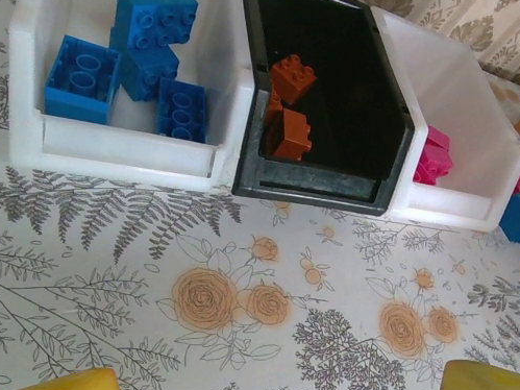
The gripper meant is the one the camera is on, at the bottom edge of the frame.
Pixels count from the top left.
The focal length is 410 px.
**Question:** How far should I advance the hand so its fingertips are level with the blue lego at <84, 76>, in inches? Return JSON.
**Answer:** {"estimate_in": 6.8}

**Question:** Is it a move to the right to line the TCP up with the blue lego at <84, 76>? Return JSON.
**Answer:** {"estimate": false}

